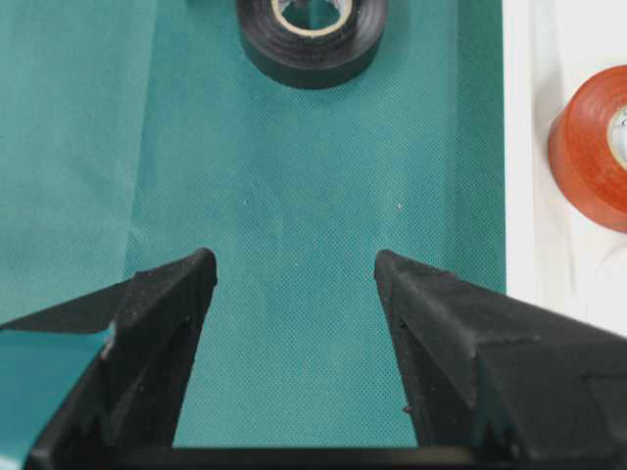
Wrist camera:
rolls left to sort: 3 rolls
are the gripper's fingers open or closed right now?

they're open, with a clear gap between them.

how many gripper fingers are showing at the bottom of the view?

there are two gripper fingers showing.

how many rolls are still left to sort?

there are 3 rolls left to sort.

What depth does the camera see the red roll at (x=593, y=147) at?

27 cm

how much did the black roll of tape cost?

i can't tell what the black roll cost from a photo.

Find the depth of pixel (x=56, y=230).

28 cm

